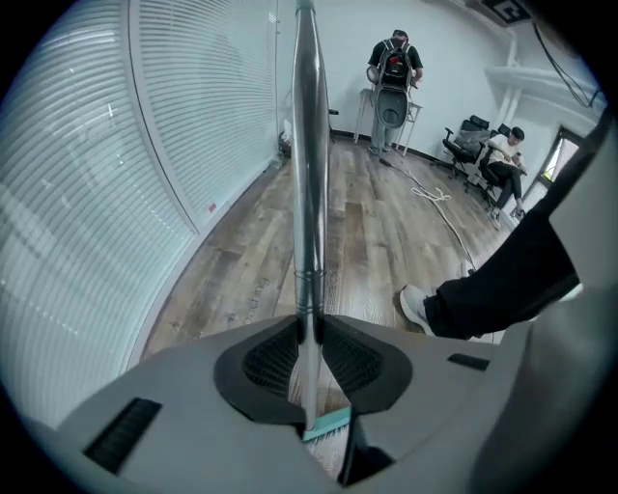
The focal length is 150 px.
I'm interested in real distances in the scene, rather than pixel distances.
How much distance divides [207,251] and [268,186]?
49.1cm

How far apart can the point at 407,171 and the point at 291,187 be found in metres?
1.20

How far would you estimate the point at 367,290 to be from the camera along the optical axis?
43.6cm

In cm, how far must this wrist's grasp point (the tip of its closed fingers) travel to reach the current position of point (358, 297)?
35.9

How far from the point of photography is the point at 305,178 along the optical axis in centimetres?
7.0

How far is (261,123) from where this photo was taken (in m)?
0.74

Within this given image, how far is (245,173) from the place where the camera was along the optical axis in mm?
753

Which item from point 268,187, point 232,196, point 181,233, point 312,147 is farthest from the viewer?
point 268,187

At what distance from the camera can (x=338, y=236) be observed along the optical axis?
0.57m

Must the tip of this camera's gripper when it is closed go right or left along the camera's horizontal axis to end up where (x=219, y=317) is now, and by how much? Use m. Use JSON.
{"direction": "left", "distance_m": 0.264}

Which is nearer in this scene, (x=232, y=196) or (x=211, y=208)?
(x=211, y=208)

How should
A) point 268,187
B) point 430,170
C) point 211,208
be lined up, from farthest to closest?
point 430,170 > point 268,187 > point 211,208

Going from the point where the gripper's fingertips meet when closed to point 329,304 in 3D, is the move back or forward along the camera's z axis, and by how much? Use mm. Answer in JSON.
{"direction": "forward", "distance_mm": 296}

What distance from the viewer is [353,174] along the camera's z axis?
3.150ft

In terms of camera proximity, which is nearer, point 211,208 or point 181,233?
point 181,233

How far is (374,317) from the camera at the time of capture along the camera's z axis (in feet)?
1.26

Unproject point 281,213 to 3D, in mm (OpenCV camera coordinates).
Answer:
(-124, -146, 642)

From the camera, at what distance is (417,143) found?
1.64 metres

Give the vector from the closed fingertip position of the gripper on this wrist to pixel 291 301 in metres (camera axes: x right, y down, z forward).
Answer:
(-0.060, 0.109, 0.297)

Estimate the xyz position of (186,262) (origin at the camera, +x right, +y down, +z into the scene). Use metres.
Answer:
(-0.449, 0.063, 0.443)

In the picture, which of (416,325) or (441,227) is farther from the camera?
(441,227)

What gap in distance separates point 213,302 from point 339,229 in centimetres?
52.9

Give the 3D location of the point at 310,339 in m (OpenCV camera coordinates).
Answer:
(0.001, 0.067, 0.094)

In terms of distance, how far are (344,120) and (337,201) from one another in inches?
73.21

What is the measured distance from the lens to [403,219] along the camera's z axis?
674 millimetres

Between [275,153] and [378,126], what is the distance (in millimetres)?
1050

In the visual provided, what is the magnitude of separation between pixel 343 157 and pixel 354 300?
4.050ft
